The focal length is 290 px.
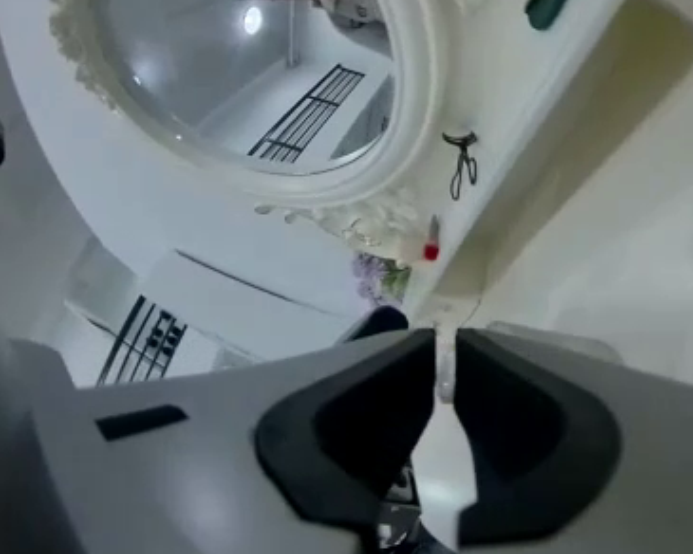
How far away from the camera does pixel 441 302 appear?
382mm

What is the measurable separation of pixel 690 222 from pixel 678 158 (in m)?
0.040

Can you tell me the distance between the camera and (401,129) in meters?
0.264

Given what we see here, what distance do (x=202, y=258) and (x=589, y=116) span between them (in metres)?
1.389

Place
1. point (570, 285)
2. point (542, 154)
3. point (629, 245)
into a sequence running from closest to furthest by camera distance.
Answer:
1. point (629, 245)
2. point (570, 285)
3. point (542, 154)

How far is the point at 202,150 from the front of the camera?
518 millimetres

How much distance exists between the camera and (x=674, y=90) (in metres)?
0.070

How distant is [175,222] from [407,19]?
1.052m

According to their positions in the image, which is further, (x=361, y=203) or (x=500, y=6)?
(x=361, y=203)

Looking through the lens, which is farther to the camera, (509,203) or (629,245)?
(509,203)

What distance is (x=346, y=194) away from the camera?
422 mm

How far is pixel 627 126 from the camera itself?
116 mm

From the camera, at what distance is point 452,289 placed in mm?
363

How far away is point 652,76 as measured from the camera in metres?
0.085

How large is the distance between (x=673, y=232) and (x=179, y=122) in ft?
2.343

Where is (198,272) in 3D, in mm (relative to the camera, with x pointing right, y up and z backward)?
(-667, -2, -1334)

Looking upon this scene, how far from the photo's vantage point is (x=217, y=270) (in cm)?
132.4

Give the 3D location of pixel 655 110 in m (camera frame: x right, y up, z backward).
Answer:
(0.189, 0.093, -0.088)

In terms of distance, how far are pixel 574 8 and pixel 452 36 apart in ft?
0.428

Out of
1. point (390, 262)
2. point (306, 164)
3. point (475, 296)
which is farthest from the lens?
point (390, 262)

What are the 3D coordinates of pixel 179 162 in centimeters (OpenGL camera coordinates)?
(-33.6, 19.9, -52.8)

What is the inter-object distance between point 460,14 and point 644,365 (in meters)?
0.285
